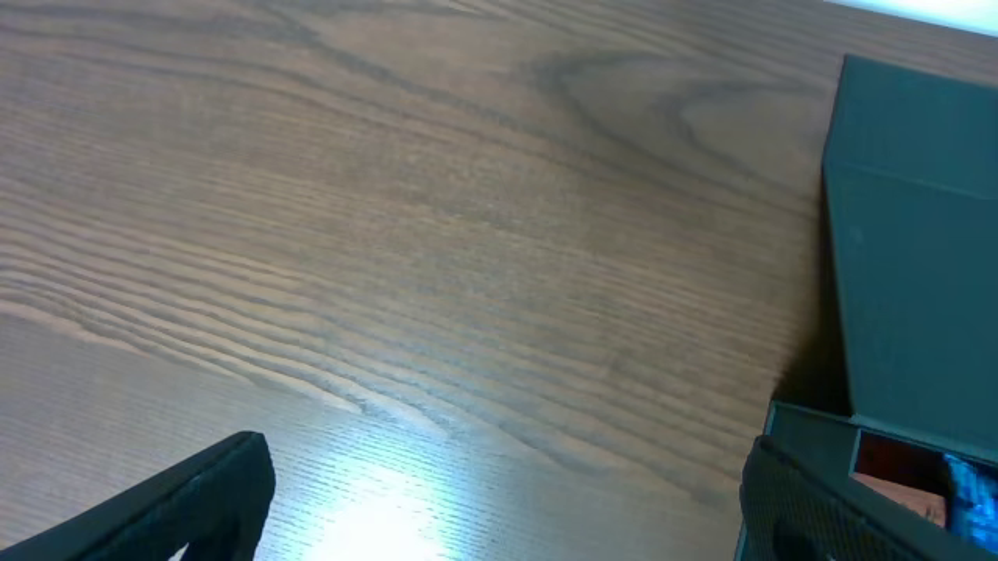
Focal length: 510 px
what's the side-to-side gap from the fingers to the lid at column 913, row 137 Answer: It's 0.278 metres to the right.
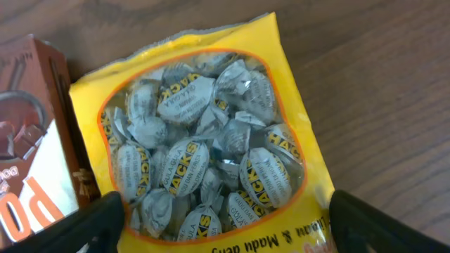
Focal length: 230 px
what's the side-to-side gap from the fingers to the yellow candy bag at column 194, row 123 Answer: It's 0.012 metres to the left.
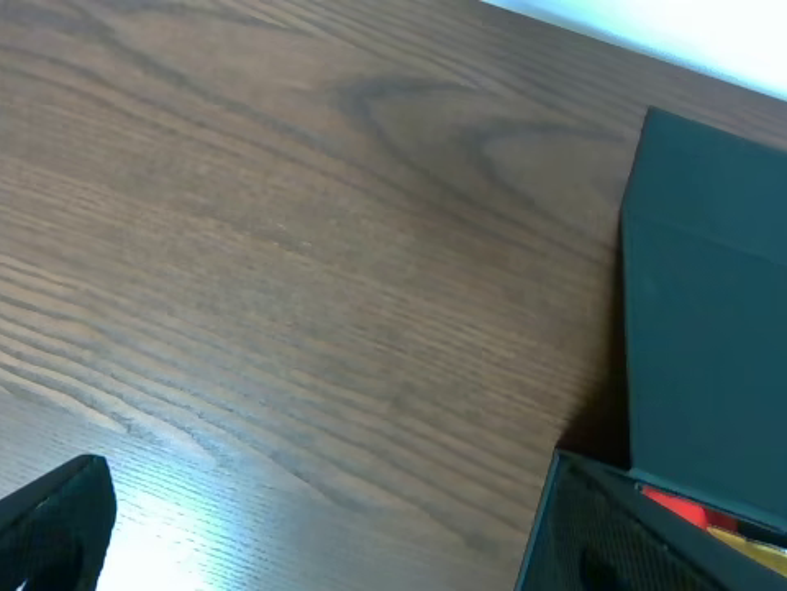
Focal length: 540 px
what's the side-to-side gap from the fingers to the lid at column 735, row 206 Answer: It's 0.278 metres to the right.
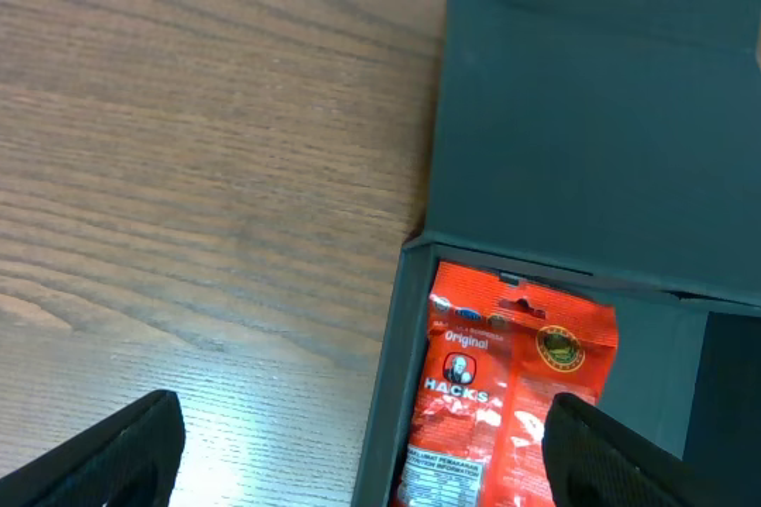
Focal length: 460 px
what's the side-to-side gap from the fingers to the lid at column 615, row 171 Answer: It's 0.131 metres to the right.
